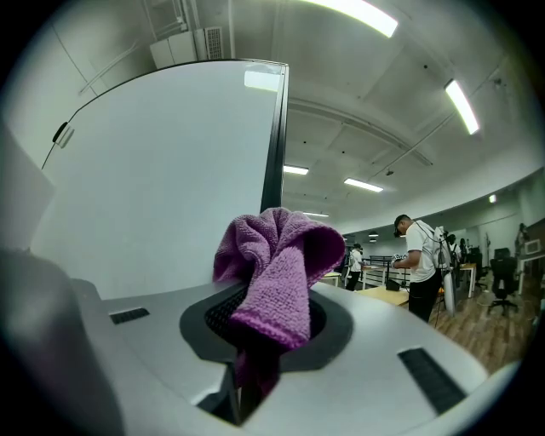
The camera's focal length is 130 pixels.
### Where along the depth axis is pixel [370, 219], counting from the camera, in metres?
About 3.899 metres

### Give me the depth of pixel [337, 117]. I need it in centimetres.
About 172.5 centimetres

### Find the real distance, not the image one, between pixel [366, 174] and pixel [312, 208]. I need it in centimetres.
About 230.9 centimetres

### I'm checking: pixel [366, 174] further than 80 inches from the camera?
Yes

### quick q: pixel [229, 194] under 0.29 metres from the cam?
Yes

